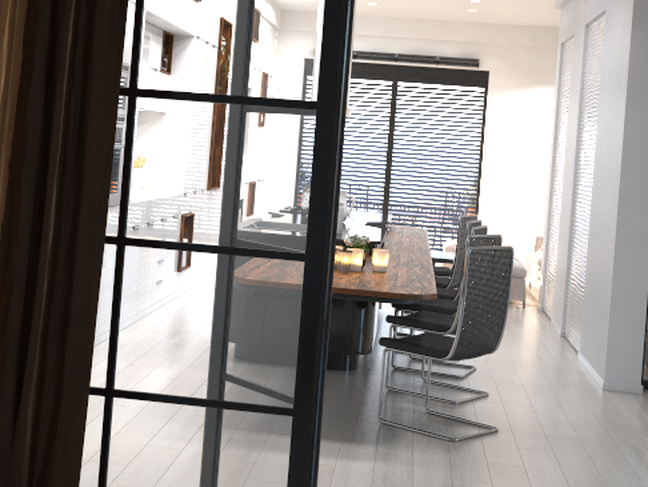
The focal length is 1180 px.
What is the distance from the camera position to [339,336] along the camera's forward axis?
782 cm

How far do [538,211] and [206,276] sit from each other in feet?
41.9

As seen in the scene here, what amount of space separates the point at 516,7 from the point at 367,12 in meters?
2.43

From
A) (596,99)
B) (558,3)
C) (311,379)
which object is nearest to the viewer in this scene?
(311,379)

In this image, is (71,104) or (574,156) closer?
(71,104)

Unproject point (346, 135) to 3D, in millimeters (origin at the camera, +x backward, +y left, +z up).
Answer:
(-16677, -310, 1528)

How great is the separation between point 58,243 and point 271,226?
28.6 inches

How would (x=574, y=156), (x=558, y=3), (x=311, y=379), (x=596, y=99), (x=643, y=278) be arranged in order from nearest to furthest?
(x=311, y=379), (x=643, y=278), (x=596, y=99), (x=574, y=156), (x=558, y=3)

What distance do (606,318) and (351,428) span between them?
8.52ft

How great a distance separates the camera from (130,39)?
4002mm

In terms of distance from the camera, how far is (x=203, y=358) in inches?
160

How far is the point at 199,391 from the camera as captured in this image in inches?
160

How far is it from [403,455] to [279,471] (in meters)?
1.95

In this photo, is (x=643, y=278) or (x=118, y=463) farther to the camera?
(x=643, y=278)

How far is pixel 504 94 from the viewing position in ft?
53.4

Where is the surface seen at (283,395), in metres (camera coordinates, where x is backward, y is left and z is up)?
(-4.06, 0.14, -0.51)

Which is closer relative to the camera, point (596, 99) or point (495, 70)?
point (596, 99)

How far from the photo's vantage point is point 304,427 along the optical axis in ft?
13.3

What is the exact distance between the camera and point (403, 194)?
16.7 metres

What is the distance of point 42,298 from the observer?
3697 millimetres

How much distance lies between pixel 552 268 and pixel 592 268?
8.73 feet

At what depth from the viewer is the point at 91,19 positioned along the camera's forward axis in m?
3.68

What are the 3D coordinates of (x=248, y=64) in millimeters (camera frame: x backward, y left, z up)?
(-3977, 256, 607)
